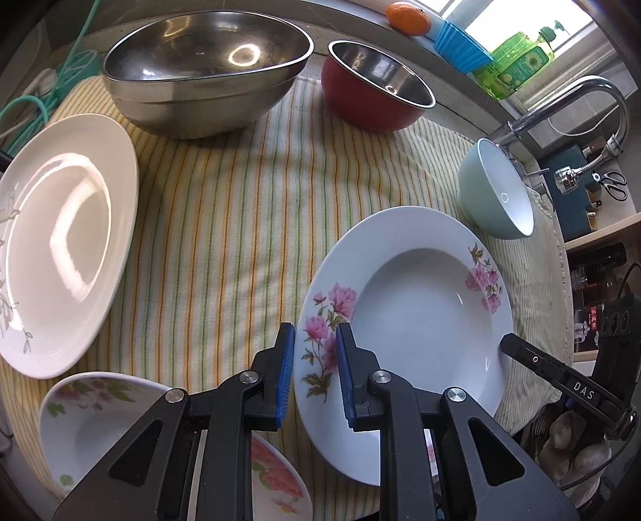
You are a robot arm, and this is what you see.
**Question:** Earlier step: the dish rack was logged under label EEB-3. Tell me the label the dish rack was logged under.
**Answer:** EEB-3

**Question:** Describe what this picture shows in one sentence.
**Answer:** A black gripper reaches over a striped cloth holding plates and bowls, with a chrome tap and a window nearby.

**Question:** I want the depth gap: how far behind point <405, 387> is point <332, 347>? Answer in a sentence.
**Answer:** Point <332, 347> is farther by 52 mm.

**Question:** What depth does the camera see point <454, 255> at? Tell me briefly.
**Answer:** Somewhere near 168 mm.

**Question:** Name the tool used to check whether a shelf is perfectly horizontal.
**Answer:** A spirit level

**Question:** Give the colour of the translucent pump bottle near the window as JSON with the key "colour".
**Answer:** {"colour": "green"}

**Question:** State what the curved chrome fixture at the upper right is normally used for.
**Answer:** It is a tap, normally used to supply running water.

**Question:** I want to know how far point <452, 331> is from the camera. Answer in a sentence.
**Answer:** It's 172 mm away.

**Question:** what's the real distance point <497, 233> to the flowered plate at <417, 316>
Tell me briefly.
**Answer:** Best guess: 123 mm.

